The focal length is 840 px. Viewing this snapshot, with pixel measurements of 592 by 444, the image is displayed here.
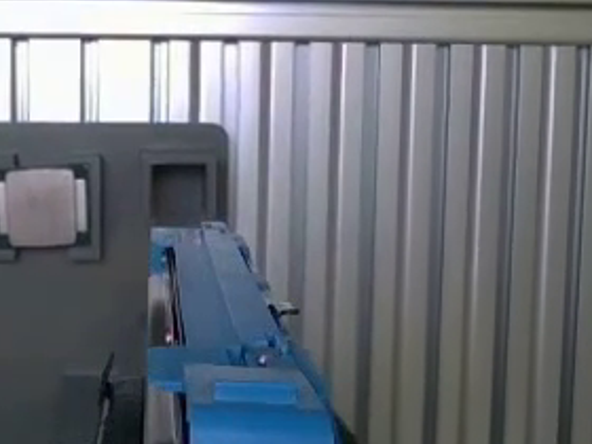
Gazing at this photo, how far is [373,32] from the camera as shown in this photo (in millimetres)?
478

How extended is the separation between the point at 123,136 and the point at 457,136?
0.622ft

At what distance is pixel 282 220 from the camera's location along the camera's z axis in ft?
1.583

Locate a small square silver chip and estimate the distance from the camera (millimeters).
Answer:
(39, 206), 436 millimeters

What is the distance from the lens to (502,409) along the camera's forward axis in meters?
0.520

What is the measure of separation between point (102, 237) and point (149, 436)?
343 mm

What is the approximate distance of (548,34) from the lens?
19.57 inches

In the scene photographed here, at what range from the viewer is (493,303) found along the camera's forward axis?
1.677ft

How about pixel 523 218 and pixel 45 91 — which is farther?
pixel 523 218

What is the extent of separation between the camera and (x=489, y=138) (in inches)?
19.67

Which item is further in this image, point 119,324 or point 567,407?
point 567,407

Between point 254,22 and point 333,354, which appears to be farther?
point 333,354

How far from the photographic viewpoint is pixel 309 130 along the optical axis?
48.0 centimetres

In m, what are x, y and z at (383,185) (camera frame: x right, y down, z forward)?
(0.048, -0.022, 0.491)

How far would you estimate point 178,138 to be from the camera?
0.459 m

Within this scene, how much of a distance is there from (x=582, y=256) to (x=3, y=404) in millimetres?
342

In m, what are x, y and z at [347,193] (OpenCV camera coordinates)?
(0.028, -0.017, 0.488)

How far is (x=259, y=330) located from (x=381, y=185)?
0.340 m
